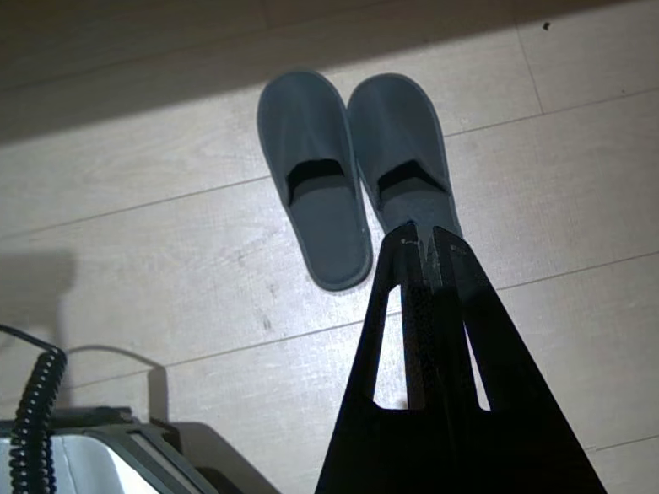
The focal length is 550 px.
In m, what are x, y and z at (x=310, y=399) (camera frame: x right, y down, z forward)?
(-0.020, 0.173, 0.623)

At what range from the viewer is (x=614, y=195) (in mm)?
622

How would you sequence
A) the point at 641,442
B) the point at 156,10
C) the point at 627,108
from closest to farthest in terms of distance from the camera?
the point at 641,442 < the point at 627,108 < the point at 156,10

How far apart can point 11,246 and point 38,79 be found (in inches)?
8.67

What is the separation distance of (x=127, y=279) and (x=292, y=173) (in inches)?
9.47

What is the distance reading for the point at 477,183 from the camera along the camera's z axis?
64.7cm

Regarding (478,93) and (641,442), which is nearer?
(641,442)

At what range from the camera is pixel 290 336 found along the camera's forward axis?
641mm

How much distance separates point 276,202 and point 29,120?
0.34 metres

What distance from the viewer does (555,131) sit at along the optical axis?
25.48 inches

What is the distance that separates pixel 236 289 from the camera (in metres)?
0.66

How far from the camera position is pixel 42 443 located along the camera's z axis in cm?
39.0

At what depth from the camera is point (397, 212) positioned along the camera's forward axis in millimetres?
631

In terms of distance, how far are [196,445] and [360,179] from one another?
0.36m

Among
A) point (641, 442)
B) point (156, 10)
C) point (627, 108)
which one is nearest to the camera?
point (641, 442)

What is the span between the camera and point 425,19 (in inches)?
27.48

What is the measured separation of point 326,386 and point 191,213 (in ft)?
0.87

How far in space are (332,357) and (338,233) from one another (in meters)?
0.14

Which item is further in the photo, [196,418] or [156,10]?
[156,10]

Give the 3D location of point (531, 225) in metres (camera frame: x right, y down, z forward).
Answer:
(0.240, -0.026, 0.629)

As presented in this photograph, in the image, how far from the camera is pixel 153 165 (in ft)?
2.31

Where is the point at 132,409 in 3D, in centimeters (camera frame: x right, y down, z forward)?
(-22.3, 18.6, 64.5)

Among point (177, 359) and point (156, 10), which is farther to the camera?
point (156, 10)
